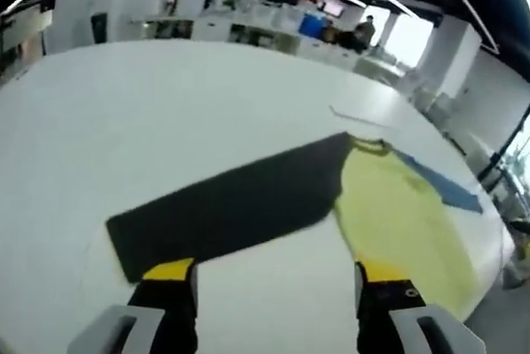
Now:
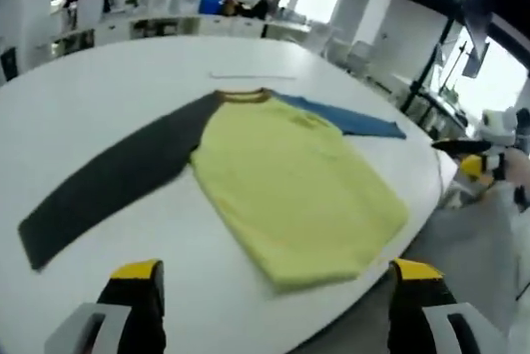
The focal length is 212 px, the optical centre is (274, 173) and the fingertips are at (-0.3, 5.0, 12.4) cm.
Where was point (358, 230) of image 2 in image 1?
[443, 295]
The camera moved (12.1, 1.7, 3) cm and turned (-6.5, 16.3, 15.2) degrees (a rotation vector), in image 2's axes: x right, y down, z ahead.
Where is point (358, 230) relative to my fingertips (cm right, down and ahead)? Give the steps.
Same point in image 1: (443, 295)
Lens distortion: too large to triangulate
Estimated depth ≈ 27.3 cm
Right of the camera ≈ 11.7 cm
Down from the camera ≈ 7.9 cm
From the fingertips = (right, down, depth) - fingertips = (11.7, 7.9, 27.3) - (-0.3, 5.0, 12.4) = (12.0, 2.9, 14.9) cm
Would the fingertips close on that exact spot? no
